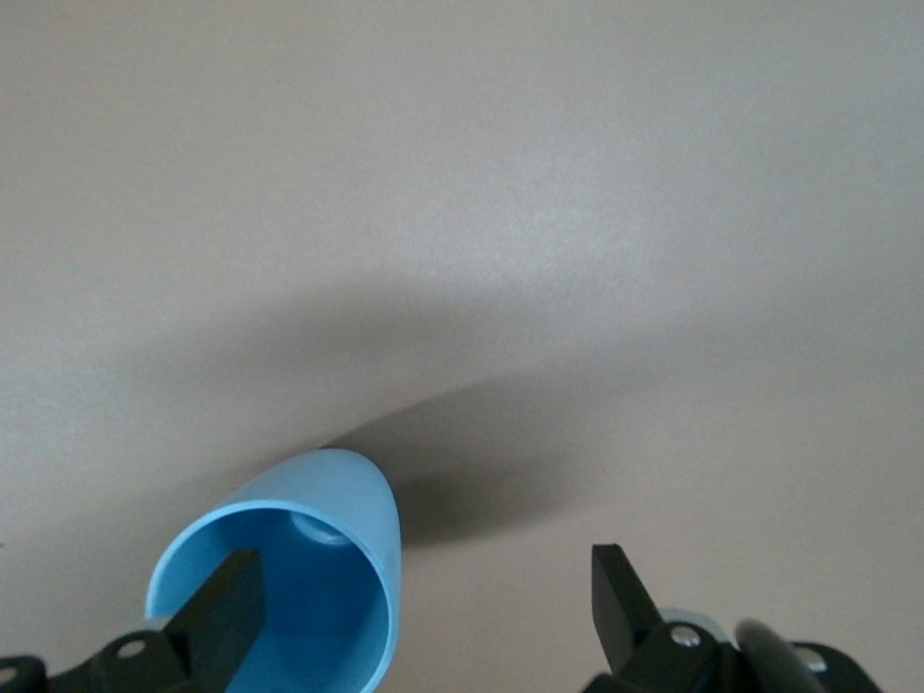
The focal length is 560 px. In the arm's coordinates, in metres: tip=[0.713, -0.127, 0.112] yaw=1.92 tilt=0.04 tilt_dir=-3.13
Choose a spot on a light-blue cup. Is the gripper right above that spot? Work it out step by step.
Light-blue cup: pixel (319, 516)
Going straight down, the gripper lands at: (439, 449)
Offset right in the picture ≈ -0.035 m
Offset up in the picture ≈ 0.007 m, after correcting for the viewing angle (in raw pixels, the point is below the landing spot)
Picture right, in the arm's axes = (cos(yaw), sin(yaw)) = (cos(1.92), sin(1.92)) = (-0.342, 0.940)
Picture up, in the arm's axes = (-sin(yaw), cos(yaw)) = (-0.940, -0.342)
Move = offset right · picture right + offset up · picture up = -0.035 · (-0.342, 0.940) + 0.007 · (-0.940, -0.342) = (0.005, -0.035) m
Goal = tip + move = (0.713, -0.127) + (0.005, -0.035) = (0.718, -0.162) m
Distance to move = √(0.005² + (-0.035)²) = 0.035 m
Lined up (within 0.02 m)? 0.035 ≥ 0.02, so no
